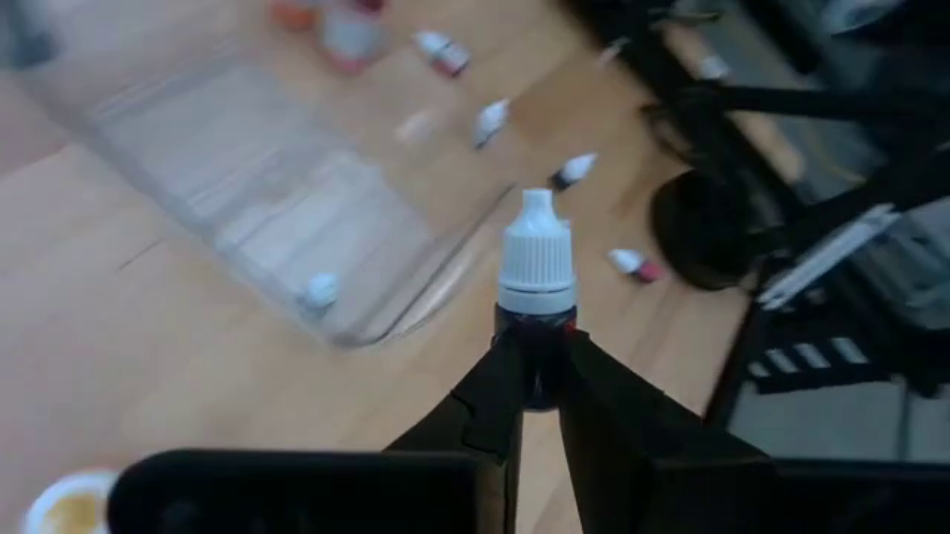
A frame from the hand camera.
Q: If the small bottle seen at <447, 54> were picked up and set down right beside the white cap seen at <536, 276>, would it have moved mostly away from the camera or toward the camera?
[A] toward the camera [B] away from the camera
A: [A] toward the camera
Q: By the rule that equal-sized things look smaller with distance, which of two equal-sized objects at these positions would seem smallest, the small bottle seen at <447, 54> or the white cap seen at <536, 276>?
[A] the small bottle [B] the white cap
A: [A] the small bottle
